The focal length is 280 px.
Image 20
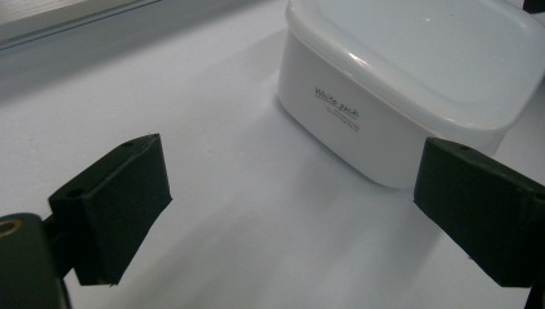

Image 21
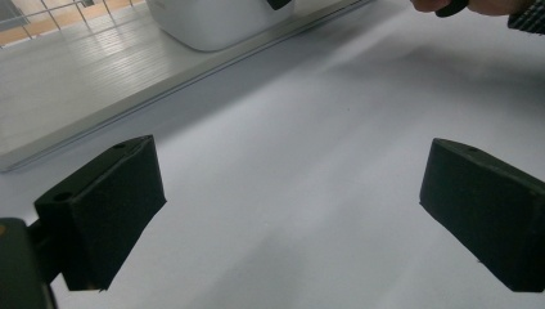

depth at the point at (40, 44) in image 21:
26.1 cm
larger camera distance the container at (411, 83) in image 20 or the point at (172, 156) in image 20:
The point at (172, 156) in image 20
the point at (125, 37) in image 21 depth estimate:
26.2 cm
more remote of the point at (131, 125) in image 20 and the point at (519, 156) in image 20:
The point at (519, 156) in image 20
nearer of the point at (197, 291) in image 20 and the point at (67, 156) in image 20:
The point at (197, 291) in image 20
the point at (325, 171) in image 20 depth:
15.9 cm
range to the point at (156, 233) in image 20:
12.6 cm
